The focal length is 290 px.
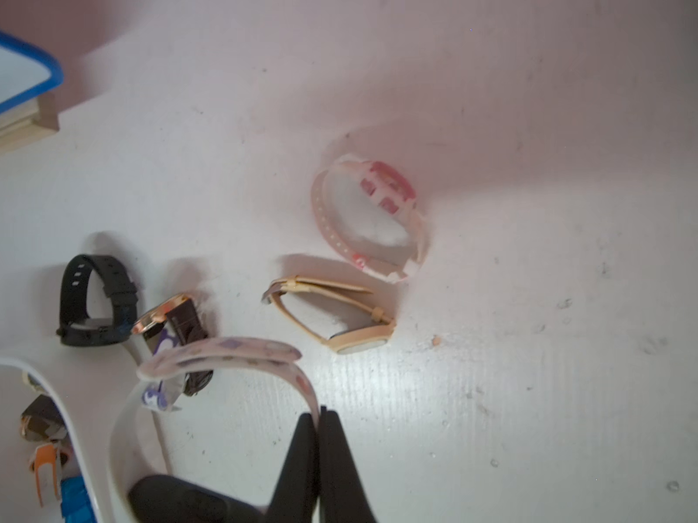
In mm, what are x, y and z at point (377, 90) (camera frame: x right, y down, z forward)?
(14, -84, 155)

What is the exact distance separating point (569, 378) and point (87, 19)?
0.36m

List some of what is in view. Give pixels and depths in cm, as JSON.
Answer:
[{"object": "counter", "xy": [551, 362], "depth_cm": 16.3}, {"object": "cream watch", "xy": [337, 312], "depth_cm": 18.7}]

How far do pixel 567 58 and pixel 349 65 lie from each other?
0.321 feet

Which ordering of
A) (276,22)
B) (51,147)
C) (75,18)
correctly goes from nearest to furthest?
(276,22), (75,18), (51,147)

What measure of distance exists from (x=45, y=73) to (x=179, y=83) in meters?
0.07

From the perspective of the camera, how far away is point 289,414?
0.21 m

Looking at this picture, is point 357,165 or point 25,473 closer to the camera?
point 357,165

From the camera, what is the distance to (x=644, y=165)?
0.453ft

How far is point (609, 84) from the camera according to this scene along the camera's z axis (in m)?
0.14

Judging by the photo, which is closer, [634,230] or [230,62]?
[634,230]

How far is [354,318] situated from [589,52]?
0.529 feet

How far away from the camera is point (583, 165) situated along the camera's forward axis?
0.14m

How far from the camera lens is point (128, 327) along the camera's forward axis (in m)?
0.22

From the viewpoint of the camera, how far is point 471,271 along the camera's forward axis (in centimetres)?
16.3

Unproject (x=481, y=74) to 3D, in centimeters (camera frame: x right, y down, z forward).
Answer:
(6.2, -8.2, 14.4)

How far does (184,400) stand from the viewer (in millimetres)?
238

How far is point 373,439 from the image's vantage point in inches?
7.84
